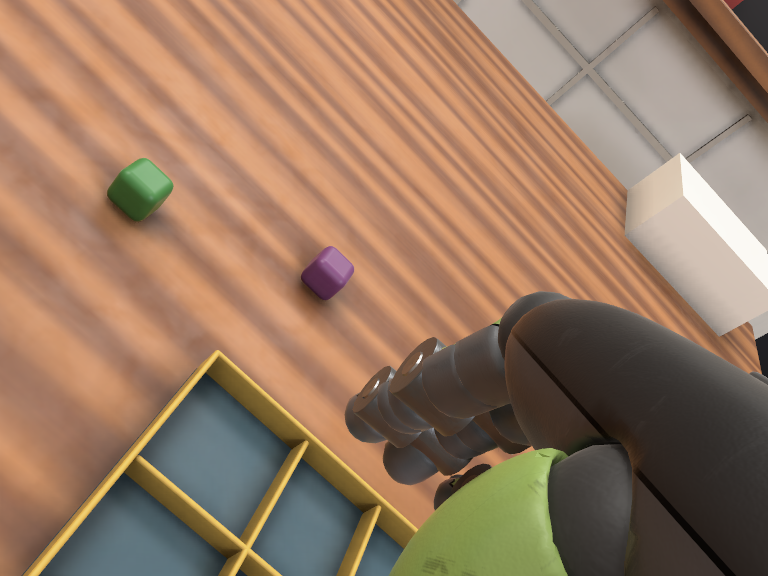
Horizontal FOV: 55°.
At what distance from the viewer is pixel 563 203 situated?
2.912 feet

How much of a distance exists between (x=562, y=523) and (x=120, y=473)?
0.856 ft

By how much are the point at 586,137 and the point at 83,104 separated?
41.43 inches

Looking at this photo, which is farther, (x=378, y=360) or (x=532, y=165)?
(x=532, y=165)

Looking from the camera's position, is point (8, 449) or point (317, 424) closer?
point (8, 449)

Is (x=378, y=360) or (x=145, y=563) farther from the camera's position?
(x=378, y=360)

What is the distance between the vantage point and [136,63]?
1.622ft

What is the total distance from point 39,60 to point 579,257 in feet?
1.93

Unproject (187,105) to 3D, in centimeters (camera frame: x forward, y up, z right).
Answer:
(50.6, 12.6, -13.6)

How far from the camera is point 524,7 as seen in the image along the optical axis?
48.95 inches

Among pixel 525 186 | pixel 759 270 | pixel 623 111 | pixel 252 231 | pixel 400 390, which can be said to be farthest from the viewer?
pixel 623 111

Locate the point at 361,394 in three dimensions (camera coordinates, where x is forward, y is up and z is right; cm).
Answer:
(19.4, -2.8, -0.6)

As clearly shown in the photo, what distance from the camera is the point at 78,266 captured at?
0.38 m

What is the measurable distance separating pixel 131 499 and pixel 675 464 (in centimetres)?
29.1

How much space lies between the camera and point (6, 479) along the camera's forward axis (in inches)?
11.71

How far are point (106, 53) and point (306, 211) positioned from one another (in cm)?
16.7

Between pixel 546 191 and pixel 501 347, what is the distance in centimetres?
75.8

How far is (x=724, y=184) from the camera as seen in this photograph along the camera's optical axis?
1.29 metres

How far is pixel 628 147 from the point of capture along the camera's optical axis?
1311 millimetres

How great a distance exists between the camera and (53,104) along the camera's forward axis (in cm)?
42.4

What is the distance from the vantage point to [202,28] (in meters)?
0.57

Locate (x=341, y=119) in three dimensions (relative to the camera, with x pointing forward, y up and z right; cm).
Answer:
(63.8, 14.7, -3.7)

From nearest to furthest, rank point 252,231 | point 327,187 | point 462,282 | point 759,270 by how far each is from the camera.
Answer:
point 252,231 < point 327,187 < point 462,282 < point 759,270
